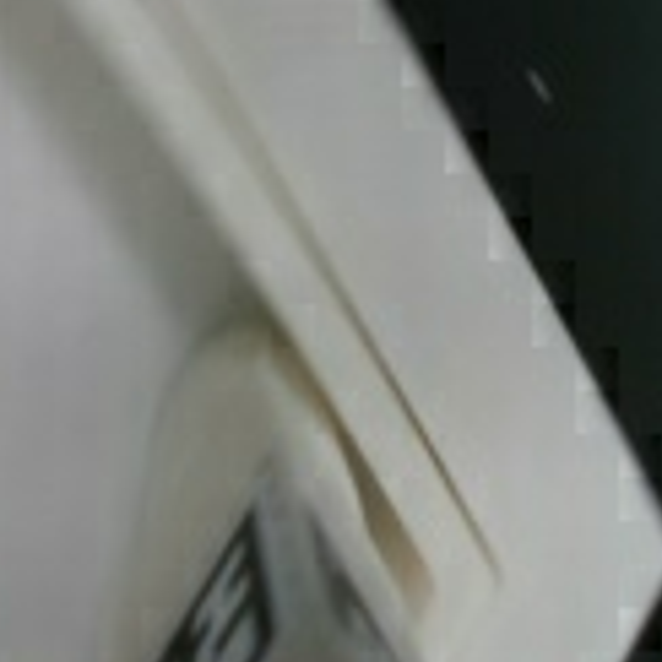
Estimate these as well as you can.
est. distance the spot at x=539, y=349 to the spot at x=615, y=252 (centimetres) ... 3.8
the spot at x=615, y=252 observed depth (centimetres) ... 15.9
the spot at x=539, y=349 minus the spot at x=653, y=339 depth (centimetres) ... -3.4
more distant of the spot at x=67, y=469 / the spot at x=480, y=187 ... spot at x=67, y=469
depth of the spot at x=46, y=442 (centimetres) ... 14.2
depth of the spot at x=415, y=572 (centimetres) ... 13.2
